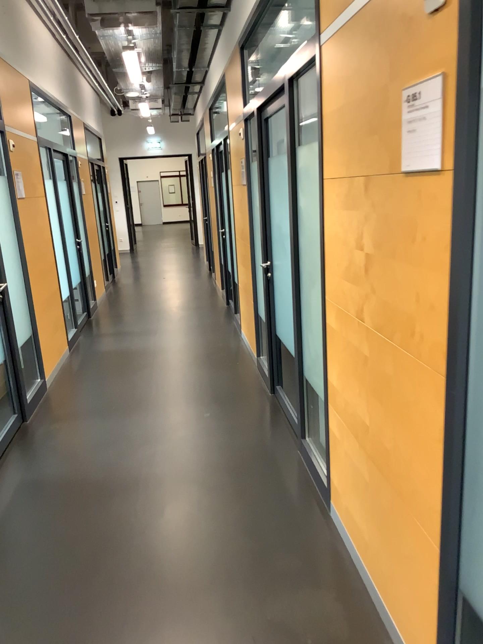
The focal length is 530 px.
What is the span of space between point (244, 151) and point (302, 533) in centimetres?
297

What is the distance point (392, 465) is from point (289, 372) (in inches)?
79.0

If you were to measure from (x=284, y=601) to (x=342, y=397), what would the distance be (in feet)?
2.68

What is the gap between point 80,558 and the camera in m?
2.36

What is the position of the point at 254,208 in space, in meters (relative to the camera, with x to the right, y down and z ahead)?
(0.11, -0.87, 4.36)

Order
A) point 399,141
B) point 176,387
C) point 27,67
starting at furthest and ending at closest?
point 27,67
point 176,387
point 399,141

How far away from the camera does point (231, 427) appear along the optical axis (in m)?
3.53

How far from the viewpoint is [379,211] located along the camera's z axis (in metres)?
1.63

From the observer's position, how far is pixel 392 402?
167 centimetres

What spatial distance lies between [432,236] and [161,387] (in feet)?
10.8

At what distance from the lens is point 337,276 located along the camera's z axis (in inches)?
83.0

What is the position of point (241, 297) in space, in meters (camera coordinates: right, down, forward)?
(0.01, -0.17, 4.96)

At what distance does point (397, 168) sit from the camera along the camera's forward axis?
146cm

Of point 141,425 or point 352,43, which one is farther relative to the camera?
point 141,425

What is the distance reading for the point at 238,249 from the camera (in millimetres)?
4723

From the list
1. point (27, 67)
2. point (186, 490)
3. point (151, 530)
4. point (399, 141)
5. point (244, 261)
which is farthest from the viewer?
point (27, 67)

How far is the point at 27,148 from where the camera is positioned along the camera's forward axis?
425 cm

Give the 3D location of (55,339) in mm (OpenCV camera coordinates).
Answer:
(-1696, 226, 4887)

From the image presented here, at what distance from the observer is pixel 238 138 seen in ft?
14.2

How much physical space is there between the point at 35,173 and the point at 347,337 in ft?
11.0

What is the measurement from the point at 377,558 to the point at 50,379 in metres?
3.43

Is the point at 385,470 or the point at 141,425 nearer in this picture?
the point at 385,470

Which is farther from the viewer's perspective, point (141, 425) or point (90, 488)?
point (141, 425)
